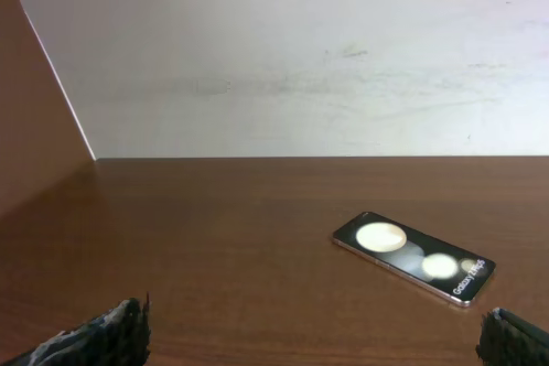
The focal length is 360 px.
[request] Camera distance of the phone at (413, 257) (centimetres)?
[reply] About 37.8 centimetres.
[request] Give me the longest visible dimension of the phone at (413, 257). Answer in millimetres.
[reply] About 169 millimetres.
